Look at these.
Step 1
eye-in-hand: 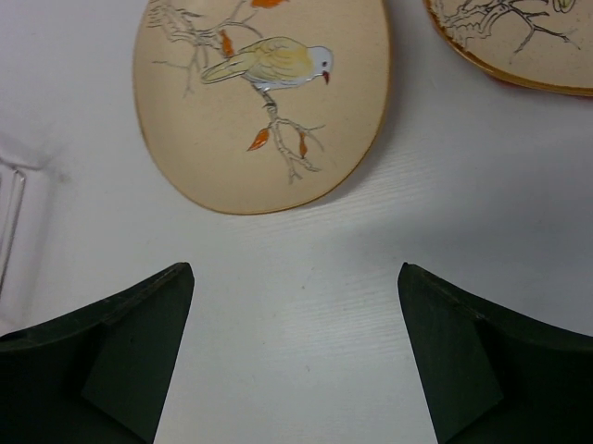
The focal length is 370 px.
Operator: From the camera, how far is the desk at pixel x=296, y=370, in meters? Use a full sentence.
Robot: The z-distance from the camera to the desk at pixel x=296, y=370 is 0.30 metres.
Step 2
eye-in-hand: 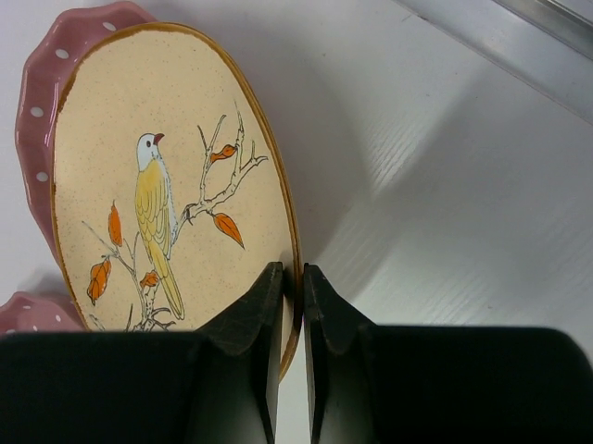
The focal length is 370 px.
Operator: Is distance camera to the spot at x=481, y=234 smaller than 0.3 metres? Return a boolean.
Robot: True
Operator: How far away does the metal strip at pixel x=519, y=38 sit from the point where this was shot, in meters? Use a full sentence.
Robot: Looking through the camera, the metal strip at pixel x=519, y=38 is about 0.14 metres away.
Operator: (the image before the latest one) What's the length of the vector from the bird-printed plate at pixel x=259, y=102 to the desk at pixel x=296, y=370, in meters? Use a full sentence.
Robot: The bird-printed plate at pixel x=259, y=102 and the desk at pixel x=296, y=370 sit about 0.21 metres from each other.
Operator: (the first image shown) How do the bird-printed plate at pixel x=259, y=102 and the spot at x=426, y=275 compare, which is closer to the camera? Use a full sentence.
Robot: Between the spot at x=426, y=275 and the bird-printed plate at pixel x=259, y=102, the nearer to the camera turns out to be the spot at x=426, y=275.
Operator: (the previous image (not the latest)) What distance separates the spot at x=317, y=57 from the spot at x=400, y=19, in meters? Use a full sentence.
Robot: The Euclidean distance from the spot at x=317, y=57 to the spot at x=400, y=19 measures 0.06 metres.
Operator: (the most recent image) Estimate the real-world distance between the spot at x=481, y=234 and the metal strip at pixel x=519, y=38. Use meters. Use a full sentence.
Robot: As the crow flies, the spot at x=481, y=234 to the metal strip at pixel x=519, y=38 is 0.08 metres.
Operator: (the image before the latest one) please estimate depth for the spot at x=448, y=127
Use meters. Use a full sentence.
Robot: The spot at x=448, y=127 has a depth from the camera of 0.24 metres.
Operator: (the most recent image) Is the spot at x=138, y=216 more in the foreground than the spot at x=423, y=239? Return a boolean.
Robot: False
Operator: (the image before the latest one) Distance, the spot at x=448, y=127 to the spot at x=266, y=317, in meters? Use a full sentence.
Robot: A string stretched from the spot at x=448, y=127 to the spot at x=266, y=317 would measure 0.20 metres.
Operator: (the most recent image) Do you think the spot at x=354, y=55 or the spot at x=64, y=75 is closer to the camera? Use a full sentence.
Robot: Comparing how far the spot at x=354, y=55 and the spot at x=64, y=75 are from the camera, the nearer is the spot at x=354, y=55.
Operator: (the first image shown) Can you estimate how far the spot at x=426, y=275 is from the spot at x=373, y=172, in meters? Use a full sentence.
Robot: The 3D distance between the spot at x=373, y=172 and the spot at x=426, y=275 comes to 0.15 metres.
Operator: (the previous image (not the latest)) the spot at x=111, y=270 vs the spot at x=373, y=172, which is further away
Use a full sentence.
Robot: Of the pair the spot at x=111, y=270 and the spot at x=373, y=172, the one farther out is the spot at x=111, y=270.
